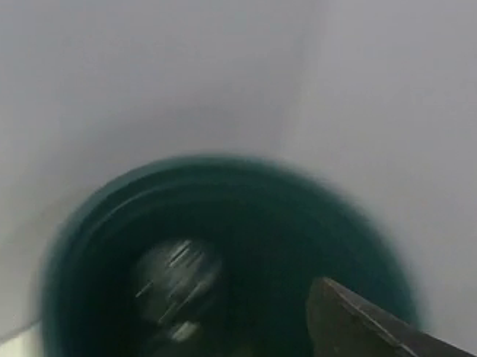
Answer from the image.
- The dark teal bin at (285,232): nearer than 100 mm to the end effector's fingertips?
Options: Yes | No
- No
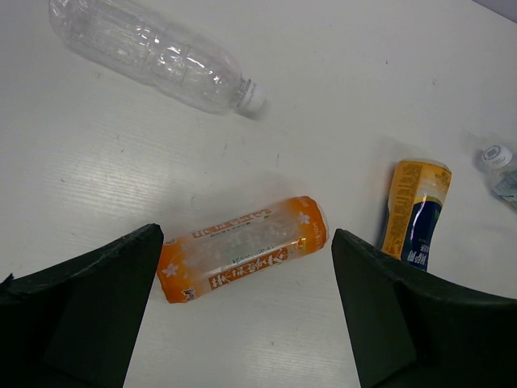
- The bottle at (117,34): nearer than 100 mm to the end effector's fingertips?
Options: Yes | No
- No
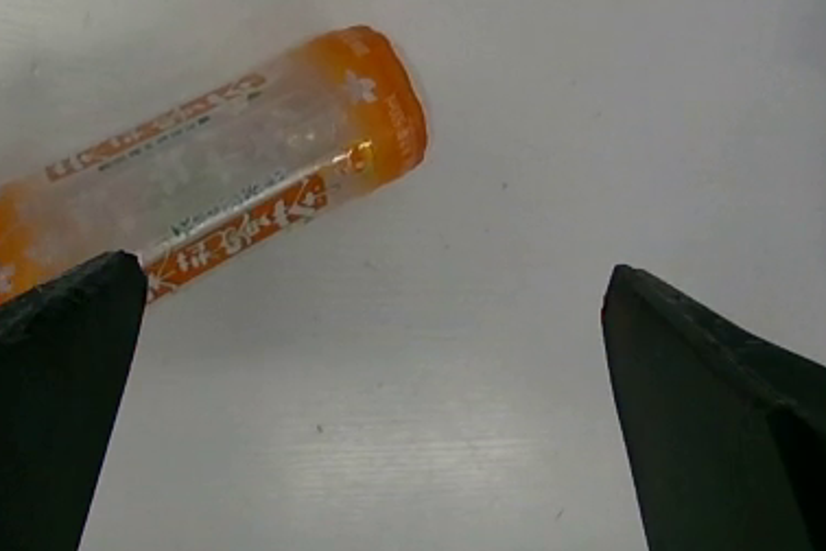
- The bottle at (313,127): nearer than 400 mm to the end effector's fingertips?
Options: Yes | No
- Yes
